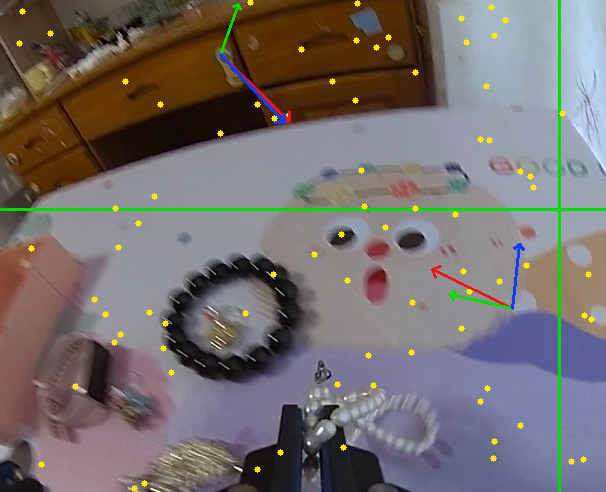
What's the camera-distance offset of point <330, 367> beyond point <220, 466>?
1.1 inches
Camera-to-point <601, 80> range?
8.2 inches
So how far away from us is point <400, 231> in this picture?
9.8 inches
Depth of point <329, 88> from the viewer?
30.0 inches
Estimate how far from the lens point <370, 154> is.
12.5 inches
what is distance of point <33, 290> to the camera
10.5 inches
